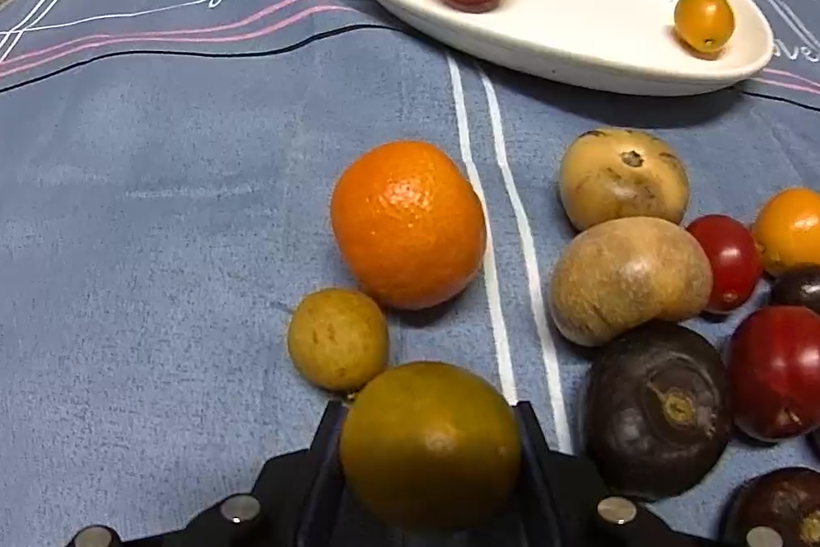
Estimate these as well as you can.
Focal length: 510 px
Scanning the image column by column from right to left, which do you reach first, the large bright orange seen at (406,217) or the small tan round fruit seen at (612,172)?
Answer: The small tan round fruit
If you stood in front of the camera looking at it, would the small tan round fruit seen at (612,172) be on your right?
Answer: No
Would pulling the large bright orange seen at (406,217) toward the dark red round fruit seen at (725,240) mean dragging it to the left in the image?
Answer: No
